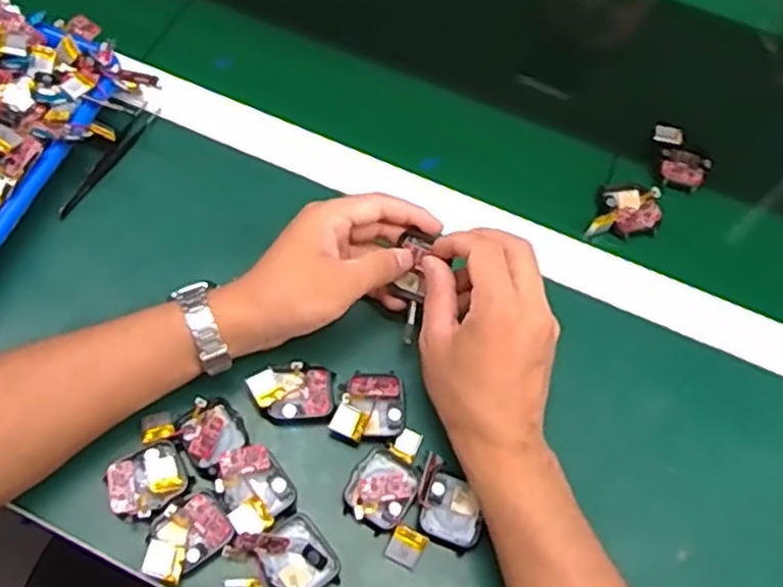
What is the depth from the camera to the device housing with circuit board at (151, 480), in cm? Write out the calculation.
Edges: (108, 504), (185, 467)
Actual span across the view ≈ 5.1 cm
Span in the image = sqrt((185 - 108)^2 + (504 - 467)^2) = 85 px
Focal length ≈ 720 px
Depth = focal length * actual span / span in the image = 720 * 5.1 / 85 = 43.2 cm
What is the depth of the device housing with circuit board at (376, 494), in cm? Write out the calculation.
Edges: (399, 458), (358, 521)
Actual span across the view ≈ 4.6 cm
Span in the image = sqrt((399 - 358)^2 + (521 - 458)^2) = 75 px
Depth = focal length * actual span / span in the image = 720 * 4.6 / 75 = 44.2 cm
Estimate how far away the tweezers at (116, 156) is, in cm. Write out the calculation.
Edges: (150, 111), (59, 219)
Actual span across the view ≈ 10.7 cm
Span in the image = sqrt((150 - 59)^2 + (219 - 111)^2) = 141 px
Depth = focal length * actual span / span in the image = 720 * 10.7 / 141 = 54.6 cm
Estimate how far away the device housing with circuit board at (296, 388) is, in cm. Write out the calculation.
Edges: (249, 392), (336, 392)
Actual span across the view ≈ 5.5 cm
Span in the image = 336 - 249 = 87 px
Depth = focal length * actual span / span in the image = 720 * 5.5 / 87 = 45.5 cm
